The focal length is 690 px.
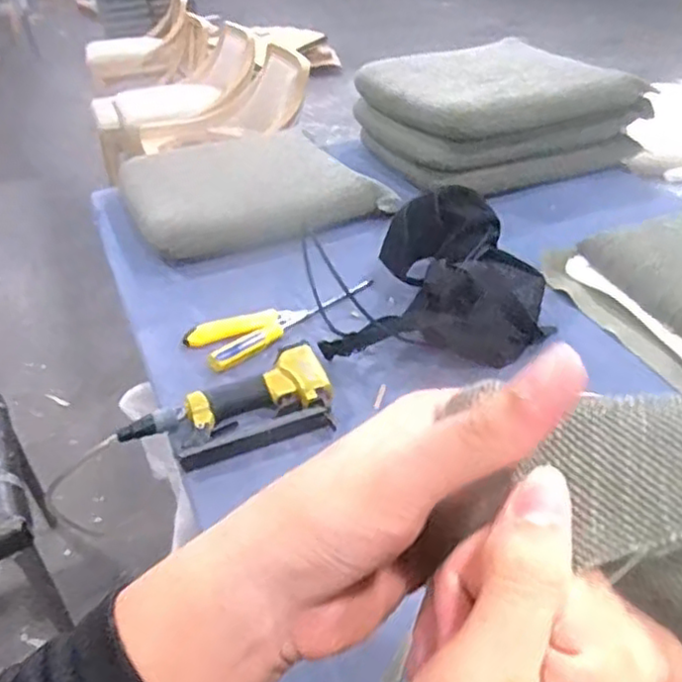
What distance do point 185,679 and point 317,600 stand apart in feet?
0.180

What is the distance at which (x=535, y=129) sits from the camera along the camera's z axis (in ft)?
4.321

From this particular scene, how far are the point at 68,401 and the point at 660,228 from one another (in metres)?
1.972

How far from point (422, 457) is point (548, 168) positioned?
1311 mm

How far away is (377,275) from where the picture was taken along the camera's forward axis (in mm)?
1149

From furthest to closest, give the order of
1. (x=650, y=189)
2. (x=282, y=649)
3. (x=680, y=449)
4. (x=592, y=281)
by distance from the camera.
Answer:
(x=650, y=189)
(x=592, y=281)
(x=282, y=649)
(x=680, y=449)

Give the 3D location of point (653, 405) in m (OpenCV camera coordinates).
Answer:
(0.102, 0.021, 0.225)

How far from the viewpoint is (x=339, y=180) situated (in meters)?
1.263

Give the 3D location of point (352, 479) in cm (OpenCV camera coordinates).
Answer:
(0.4, 4.4, 21.9)

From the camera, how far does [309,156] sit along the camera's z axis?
138.6cm

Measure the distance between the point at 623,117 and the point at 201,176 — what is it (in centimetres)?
85.5

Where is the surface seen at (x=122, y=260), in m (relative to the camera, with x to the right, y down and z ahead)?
(-0.400, -0.147, 1.254)

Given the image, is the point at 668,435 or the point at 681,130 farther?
the point at 681,130

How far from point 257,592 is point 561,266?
3.210 feet

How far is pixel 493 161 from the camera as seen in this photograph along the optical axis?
132.5 centimetres

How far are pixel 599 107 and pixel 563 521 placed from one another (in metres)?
1.326

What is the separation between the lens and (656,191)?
1273 mm

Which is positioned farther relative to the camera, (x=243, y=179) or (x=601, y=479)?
(x=243, y=179)

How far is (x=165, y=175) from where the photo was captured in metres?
1.427

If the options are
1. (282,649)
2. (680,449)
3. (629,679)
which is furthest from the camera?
(282,649)

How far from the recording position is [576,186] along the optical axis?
4.409 feet

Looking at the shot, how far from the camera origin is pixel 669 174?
181.9cm
